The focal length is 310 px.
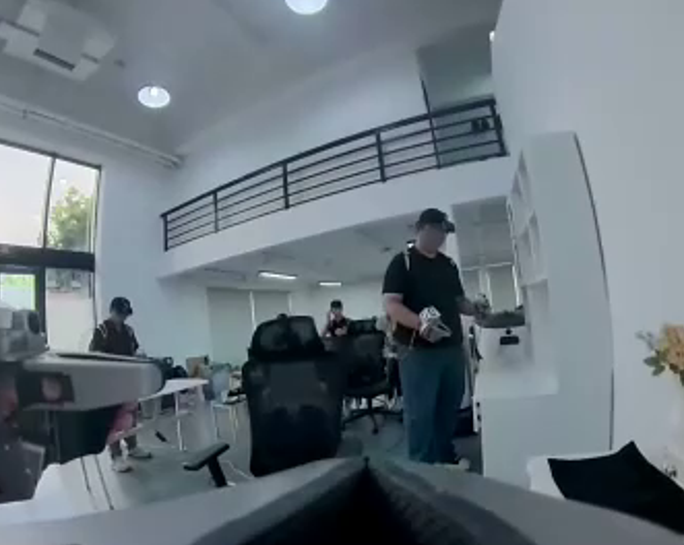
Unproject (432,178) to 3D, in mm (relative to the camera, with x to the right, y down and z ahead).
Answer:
(1057, -1127, 3549)

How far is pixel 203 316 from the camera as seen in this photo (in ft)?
21.405

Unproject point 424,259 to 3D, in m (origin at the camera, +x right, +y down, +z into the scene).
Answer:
(0.537, -0.093, 1.992)

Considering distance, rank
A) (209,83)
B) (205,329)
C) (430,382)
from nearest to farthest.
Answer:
(430,382) → (209,83) → (205,329)

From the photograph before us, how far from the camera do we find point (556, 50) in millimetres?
1078

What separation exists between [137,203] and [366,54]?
15.912ft

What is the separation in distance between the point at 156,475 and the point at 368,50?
5.950 meters

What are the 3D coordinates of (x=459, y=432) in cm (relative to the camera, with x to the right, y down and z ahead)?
(102.1, 138.7, 237.3)

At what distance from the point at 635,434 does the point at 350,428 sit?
2.676 m

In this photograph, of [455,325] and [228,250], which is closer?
[455,325]

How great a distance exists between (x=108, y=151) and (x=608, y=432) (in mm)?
7459

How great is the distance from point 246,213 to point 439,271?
380.8cm

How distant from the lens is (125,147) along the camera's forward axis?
5.256 m

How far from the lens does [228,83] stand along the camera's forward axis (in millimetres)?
4876

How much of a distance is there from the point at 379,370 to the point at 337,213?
208.5 centimetres

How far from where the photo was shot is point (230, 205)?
16.810ft

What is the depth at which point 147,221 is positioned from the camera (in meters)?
5.676

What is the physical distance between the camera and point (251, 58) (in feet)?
14.808

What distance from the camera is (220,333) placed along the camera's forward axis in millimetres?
6442

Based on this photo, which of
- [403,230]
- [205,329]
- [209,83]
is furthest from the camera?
[205,329]

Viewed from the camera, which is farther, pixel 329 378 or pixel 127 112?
pixel 127 112

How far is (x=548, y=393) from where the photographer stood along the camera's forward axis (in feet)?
3.547
